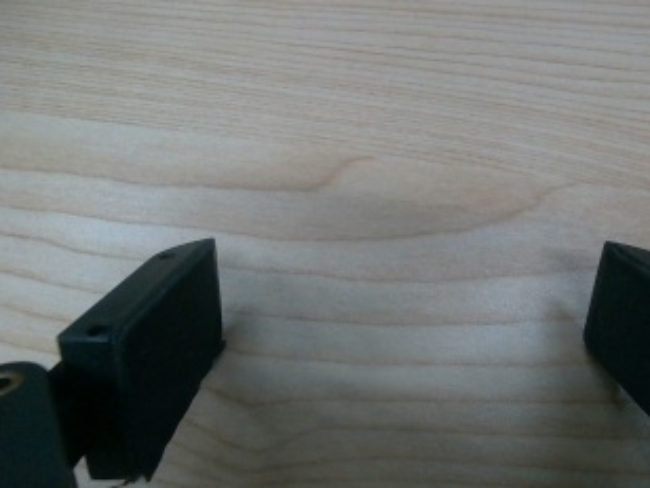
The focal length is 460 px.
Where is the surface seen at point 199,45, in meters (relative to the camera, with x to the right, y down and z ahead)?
(-0.039, -0.063, 0.148)

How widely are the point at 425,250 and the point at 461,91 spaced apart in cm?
5.4

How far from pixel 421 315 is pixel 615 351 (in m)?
0.038

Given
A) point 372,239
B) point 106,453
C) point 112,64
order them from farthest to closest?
point 112,64
point 372,239
point 106,453

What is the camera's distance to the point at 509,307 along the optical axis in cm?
10.1

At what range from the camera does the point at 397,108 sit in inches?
5.14

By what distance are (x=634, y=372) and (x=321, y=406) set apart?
5.8cm

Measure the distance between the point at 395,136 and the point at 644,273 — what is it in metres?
0.073

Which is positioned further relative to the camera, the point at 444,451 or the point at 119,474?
the point at 444,451

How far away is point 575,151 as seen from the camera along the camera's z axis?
11.9 centimetres

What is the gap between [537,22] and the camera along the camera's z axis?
0.144 m

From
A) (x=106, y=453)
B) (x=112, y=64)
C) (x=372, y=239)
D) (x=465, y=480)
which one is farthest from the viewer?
(x=112, y=64)

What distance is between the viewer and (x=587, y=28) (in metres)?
0.141

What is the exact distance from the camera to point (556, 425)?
3.49 inches

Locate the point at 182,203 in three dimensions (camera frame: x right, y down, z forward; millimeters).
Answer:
(-36, -10, 120)

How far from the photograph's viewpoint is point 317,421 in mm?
93

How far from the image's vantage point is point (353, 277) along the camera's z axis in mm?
107

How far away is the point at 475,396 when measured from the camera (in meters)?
0.093

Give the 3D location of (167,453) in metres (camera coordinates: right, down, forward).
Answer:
(-0.031, 0.041, 0.093)

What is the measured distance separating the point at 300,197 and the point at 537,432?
7.6cm

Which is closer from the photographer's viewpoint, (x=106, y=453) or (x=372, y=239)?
(x=106, y=453)

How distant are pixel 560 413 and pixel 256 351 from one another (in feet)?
0.212
